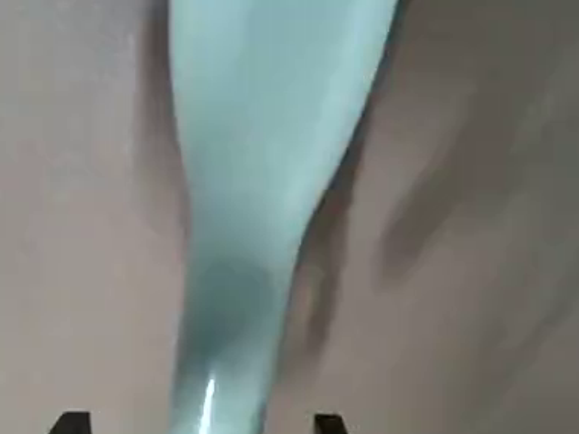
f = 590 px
the brush near 278,56 z distance from camera: 5.4 inches.
point-to-point distance the brush near 278,56–the surface at 538,234: 3.8 inches.
the surface at 313,399/the surface at 376,249 farther from lens: The surface at 313,399.
depth of the surface at 47,182: 7.1 inches.
viewer distance to the surface at 90,169: 7.0 inches.
lens-to-surface at 553,44 distance: 5.8 inches.
lens-to-surface at 210,286 distance: 5.9 inches.
depth reading for the surface at 538,234: 7.1 inches.
